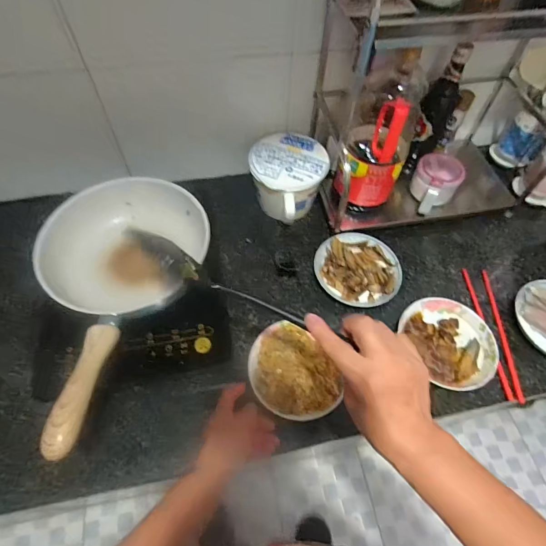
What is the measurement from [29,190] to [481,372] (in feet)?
3.479

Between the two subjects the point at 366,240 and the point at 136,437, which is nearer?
the point at 136,437

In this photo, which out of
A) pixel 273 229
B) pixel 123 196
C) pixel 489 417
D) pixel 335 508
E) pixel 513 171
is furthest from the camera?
pixel 489 417

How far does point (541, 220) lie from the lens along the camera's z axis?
2.401ft

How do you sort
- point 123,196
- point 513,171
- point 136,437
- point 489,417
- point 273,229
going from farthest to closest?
1. point 489,417
2. point 513,171
3. point 273,229
4. point 123,196
5. point 136,437

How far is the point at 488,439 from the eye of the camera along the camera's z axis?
50.15 inches

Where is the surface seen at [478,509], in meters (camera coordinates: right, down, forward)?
(0.170, 0.196, 0.293)

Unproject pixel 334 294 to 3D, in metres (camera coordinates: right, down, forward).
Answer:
(0.111, 0.038, 0.637)

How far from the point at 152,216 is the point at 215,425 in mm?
400

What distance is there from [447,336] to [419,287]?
10.8 cm

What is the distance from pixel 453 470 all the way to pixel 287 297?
38.9 centimetres

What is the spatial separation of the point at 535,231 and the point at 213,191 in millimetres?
671

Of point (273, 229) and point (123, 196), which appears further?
point (273, 229)

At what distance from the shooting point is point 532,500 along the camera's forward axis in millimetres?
1178

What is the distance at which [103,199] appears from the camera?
1.996ft

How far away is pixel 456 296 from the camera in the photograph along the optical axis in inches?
25.53

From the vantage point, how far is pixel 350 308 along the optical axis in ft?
2.069

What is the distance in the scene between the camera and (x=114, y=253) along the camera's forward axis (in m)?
0.571

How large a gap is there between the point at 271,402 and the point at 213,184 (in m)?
0.467

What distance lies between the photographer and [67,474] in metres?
0.488

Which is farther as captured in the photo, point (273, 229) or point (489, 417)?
point (489, 417)

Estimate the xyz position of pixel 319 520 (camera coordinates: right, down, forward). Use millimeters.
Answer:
(152, 809, 1158)

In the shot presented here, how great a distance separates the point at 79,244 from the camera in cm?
57.5
